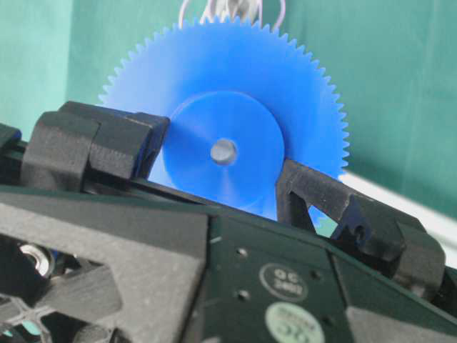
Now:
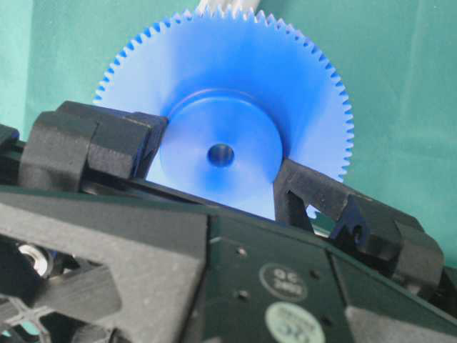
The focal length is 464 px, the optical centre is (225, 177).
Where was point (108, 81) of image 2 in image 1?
moved
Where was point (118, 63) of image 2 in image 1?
moved
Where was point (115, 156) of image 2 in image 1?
moved
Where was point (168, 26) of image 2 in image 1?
moved
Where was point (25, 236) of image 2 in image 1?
on the gripper
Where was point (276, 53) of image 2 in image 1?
out of view
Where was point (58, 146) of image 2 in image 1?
moved
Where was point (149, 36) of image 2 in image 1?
moved
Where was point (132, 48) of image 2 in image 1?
moved
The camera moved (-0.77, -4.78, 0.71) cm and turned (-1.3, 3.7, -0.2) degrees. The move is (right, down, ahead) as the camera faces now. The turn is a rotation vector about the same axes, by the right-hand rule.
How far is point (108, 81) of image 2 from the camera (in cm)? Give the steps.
In image 1: it moved, so can't triangulate
Depth by eye ≈ 17.6 cm
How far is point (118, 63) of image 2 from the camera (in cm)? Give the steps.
In image 1: it moved, so can't triangulate
Depth by eye ≈ 17.4 cm
